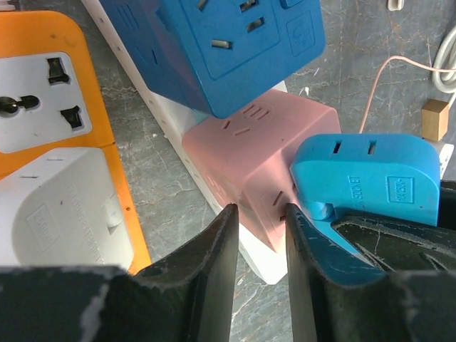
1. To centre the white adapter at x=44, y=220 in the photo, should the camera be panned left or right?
Left.
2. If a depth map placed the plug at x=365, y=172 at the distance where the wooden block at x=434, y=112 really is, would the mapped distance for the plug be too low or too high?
Too high.
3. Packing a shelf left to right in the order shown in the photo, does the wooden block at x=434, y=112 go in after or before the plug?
After.
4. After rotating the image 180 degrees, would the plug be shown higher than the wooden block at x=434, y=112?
Yes.
